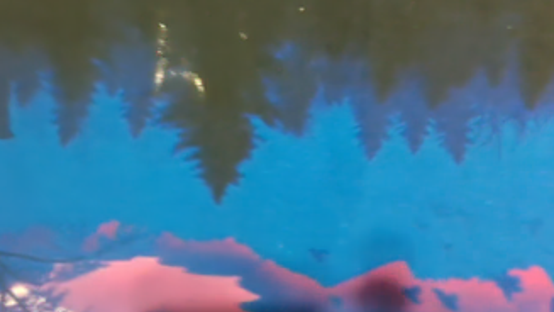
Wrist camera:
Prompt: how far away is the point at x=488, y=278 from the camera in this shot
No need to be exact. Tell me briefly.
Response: Around 444 millimetres.

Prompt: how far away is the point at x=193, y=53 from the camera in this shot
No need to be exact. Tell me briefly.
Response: Around 423 millimetres.

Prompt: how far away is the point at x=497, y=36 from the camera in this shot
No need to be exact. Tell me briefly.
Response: Around 446 millimetres.

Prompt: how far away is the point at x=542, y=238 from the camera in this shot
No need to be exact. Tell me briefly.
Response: Around 449 millimetres.

